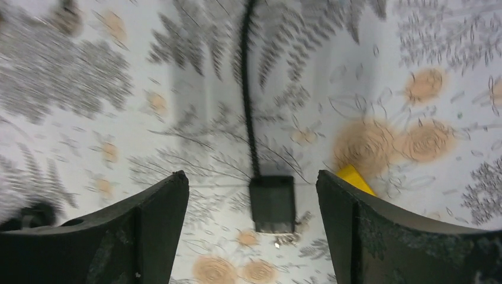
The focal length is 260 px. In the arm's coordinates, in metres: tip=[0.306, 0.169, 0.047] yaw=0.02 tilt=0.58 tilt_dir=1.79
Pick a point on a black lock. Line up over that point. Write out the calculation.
Black lock: pixel (272, 187)
Spot straight below the gripper: (260, 151)
Error right in the image ≈ 0.011 m
Error up in the image ≈ -0.021 m
Image right, in the arm's axes = (cos(yaw), sin(yaw)) = (cos(0.02), sin(0.02)) = (1.000, 0.020)
Image up, in the arm's axes = (-sin(yaw), cos(yaw)) = (-0.020, 1.000)
Move = error right × image right + error up × image up = 0.011 × (1.000, 0.020) + (-0.021) × (-0.020, 1.000) = (0.011, -0.021) m
New position = tip + move = (0.306, 0.169) + (0.011, -0.021) = (0.317, 0.148) m
Distance to move = √(0.011² + (-0.021)²) = 0.024 m
Already lined up (within 0.02 m)? 0.024 ≥ 0.02, so no
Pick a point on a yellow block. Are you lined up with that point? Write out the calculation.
Yellow block: pixel (346, 171)
Spot straight below the gripper: (260, 151)
Error right in the image ≈ 0.062 m
Error up in the image ≈ -0.011 m
Image right, in the arm's axes = (cos(yaw), sin(yaw)) = (cos(0.02), sin(0.02)) = (1.000, 0.020)
Image up, in the arm's axes = (-sin(yaw), cos(yaw)) = (-0.020, 1.000)
Move = error right × image right + error up × image up = 0.062 × (1.000, 0.020) + (-0.011) × (-0.020, 1.000) = (0.062, -0.010) m
New position = tip + move = (0.306, 0.169) + (0.062, -0.010) = (0.368, 0.159) m
Distance to move = √(0.062² + (-0.010)²) = 0.063 m
Lined up (within 0.02 m)? 0.063 ≥ 0.02, so no
